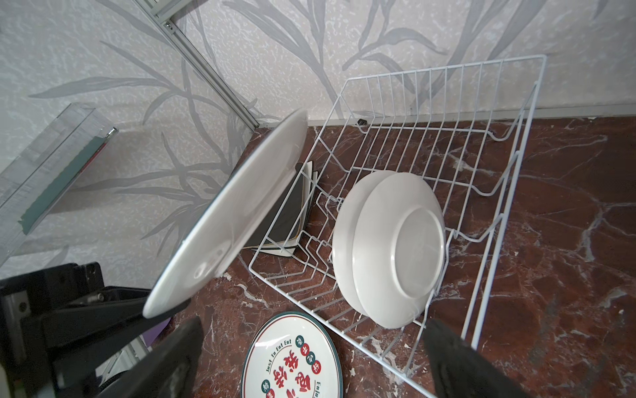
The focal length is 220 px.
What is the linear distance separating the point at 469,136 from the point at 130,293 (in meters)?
0.566

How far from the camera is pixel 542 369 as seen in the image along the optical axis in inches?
10.60

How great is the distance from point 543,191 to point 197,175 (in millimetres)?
863

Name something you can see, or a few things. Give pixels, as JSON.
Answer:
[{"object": "black square plate", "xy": [283, 213]}]

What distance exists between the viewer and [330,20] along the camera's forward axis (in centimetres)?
45.2

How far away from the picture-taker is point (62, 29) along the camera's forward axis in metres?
0.491

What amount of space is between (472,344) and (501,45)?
431 millimetres

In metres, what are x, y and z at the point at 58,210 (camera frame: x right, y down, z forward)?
(-0.594, 0.021, 0.528)

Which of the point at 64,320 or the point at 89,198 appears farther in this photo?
the point at 89,198

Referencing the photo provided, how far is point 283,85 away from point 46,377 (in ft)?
2.221

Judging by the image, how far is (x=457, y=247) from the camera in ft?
1.205

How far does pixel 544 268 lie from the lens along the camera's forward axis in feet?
1.008

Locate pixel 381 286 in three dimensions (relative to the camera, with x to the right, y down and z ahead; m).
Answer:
(0.083, 0.092, 0.258)

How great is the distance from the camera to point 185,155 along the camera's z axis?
73.0 centimetres

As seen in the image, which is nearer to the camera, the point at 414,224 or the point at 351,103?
the point at 414,224

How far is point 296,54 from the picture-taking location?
55.5cm

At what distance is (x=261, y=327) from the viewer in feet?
1.551

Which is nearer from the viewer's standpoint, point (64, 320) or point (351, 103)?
point (64, 320)
